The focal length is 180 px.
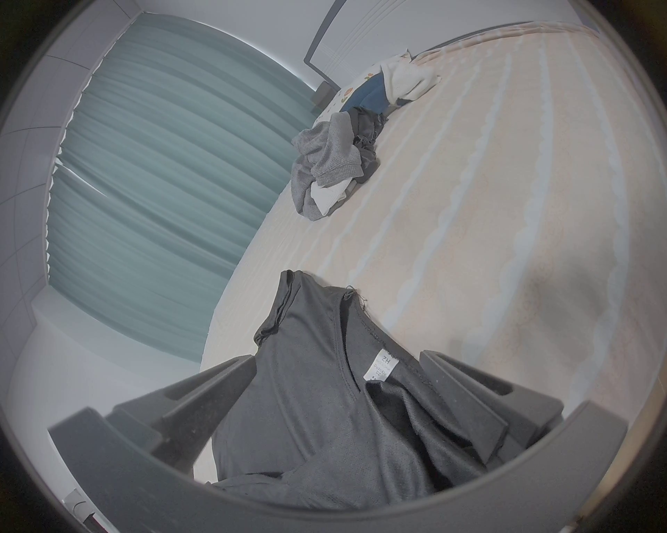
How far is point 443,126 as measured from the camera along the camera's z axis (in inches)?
8.28

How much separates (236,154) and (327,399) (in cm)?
168.6

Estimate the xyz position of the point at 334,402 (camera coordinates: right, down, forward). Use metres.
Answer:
(0.001, 0.138, 0.156)

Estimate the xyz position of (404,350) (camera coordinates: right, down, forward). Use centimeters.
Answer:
(6.0, 7.0, 13.7)

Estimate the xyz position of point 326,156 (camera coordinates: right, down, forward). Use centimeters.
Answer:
(-1.1, -20.1, 29.9)

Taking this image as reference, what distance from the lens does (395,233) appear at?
205 millimetres

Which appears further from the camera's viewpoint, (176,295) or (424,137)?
(176,295)

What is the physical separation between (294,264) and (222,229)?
143.1 centimetres

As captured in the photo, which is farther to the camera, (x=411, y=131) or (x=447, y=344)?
(x=411, y=131)

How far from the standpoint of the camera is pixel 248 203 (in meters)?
1.446

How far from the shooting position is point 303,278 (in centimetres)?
29.8

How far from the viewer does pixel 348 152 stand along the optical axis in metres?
0.293

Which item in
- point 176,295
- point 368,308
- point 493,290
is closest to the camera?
point 493,290

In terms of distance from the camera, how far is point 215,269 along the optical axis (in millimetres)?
1584

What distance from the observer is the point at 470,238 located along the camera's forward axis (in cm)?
13.2

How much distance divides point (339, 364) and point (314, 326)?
0.222 feet

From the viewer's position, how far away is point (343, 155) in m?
0.284

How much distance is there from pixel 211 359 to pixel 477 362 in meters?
1.026

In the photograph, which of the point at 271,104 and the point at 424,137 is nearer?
the point at 424,137

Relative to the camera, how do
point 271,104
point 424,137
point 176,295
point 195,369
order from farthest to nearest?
point 195,369, point 176,295, point 271,104, point 424,137

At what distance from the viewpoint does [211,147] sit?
3.655 ft

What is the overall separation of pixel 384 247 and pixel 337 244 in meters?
0.101

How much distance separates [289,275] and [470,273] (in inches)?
11.66
